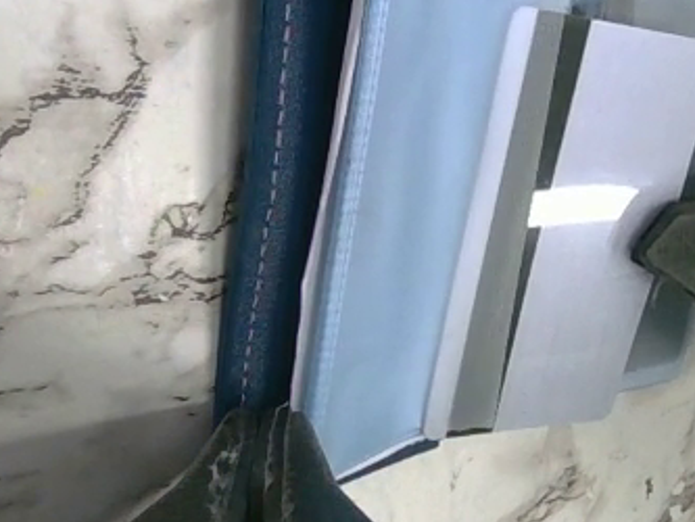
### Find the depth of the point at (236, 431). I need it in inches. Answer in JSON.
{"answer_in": 5.1}

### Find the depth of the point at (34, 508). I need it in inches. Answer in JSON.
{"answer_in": 5.0}

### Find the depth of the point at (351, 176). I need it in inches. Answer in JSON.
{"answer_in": 5.5}

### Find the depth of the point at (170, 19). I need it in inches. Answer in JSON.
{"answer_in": 4.9}

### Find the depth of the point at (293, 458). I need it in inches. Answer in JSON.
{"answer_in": 4.5}

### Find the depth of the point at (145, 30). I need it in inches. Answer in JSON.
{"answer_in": 4.8}

